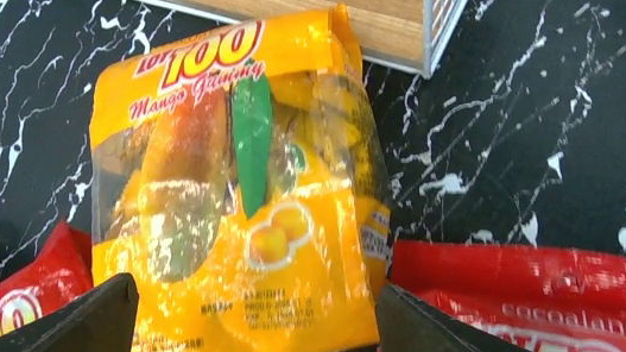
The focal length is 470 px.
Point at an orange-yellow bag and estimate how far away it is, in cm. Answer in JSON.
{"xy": [241, 194], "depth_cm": 18.8}
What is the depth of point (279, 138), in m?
0.181
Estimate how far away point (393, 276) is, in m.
0.201
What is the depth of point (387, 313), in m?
0.137
